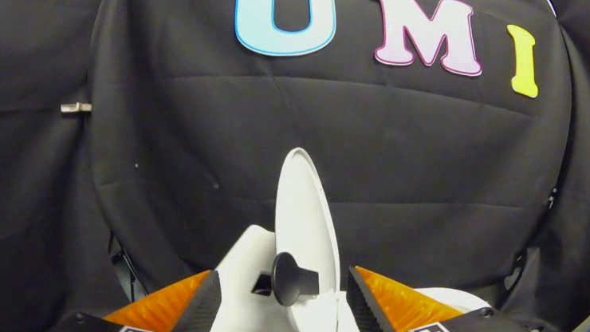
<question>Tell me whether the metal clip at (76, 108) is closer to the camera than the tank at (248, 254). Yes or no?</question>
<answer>no</answer>
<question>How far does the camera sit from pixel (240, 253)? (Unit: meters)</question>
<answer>I'd say 0.449 meters.</answer>
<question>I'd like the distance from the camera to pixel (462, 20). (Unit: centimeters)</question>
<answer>58.4 centimeters, roughly.</answer>
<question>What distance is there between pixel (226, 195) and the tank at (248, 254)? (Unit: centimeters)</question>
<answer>Approximately 35.6 centimeters.</answer>
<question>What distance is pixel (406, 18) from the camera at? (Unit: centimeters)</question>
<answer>61.1 centimeters or so.</answer>
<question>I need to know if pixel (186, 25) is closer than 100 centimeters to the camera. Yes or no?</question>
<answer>yes</answer>
